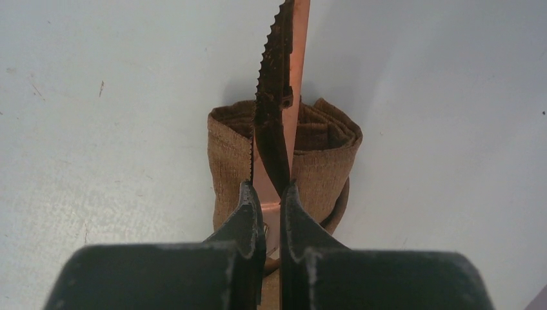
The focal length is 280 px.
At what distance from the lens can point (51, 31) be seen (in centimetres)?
17.0

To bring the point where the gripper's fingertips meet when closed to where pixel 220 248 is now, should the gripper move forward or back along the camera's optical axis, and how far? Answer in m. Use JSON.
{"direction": "back", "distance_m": 0.116}

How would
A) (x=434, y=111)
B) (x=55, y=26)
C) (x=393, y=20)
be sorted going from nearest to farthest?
(x=55, y=26)
(x=393, y=20)
(x=434, y=111)

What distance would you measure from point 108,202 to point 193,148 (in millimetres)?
78

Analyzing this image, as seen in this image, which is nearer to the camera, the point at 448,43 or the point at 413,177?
the point at 448,43

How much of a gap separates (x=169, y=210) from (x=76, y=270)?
19.9 centimetres

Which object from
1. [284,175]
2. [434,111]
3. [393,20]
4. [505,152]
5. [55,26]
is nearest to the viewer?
[284,175]

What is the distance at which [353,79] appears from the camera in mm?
206

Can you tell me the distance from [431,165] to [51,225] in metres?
0.308

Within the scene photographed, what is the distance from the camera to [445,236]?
265 mm

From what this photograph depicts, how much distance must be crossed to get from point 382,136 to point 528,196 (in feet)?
0.564

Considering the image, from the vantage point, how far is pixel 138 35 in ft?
0.581

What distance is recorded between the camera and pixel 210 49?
18.6 cm

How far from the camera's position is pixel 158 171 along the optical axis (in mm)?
207

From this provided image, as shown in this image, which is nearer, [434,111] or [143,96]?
[143,96]

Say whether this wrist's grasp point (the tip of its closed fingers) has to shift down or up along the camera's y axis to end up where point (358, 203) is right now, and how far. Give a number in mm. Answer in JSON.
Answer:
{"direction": "down", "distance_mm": 24}

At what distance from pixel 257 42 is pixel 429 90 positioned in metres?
0.139

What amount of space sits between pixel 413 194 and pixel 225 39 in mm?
201

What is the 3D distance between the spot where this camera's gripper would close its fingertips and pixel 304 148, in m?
0.040

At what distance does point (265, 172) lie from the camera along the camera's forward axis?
12.8 centimetres

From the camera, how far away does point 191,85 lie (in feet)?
0.627

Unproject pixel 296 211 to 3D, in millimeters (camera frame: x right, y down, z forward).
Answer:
(8, 21, 102)

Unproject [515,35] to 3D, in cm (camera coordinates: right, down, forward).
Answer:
(18.6, -9.2, 21.3)

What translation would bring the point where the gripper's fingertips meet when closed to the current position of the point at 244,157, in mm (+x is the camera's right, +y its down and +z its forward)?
(-18, -16, 23)

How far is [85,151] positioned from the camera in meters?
0.195

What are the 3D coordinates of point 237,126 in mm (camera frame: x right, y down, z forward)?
(-24, -18, 172)

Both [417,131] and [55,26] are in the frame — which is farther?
[417,131]
